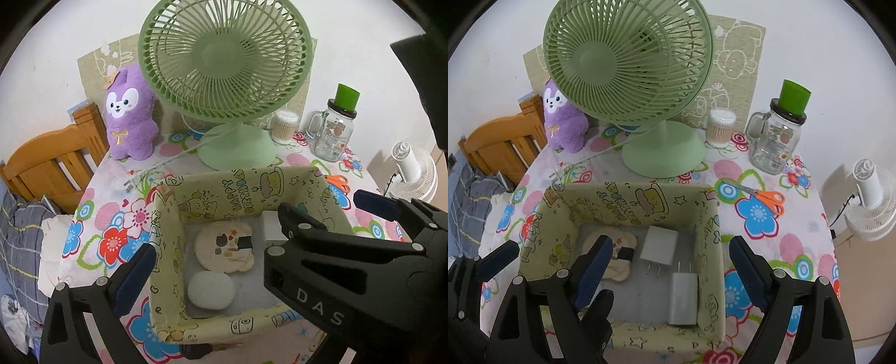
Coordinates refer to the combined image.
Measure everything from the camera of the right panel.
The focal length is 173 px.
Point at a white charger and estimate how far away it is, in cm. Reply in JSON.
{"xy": [659, 246], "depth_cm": 20.2}
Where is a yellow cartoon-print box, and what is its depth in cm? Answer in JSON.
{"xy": [632, 202], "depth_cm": 19.2}
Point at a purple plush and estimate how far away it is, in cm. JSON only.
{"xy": [562, 123], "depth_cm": 31.2}
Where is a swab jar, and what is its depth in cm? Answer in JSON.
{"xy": [720, 126], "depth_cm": 32.1}
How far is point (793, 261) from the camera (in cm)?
20.9
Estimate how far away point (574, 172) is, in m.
0.330
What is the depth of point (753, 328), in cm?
15.6
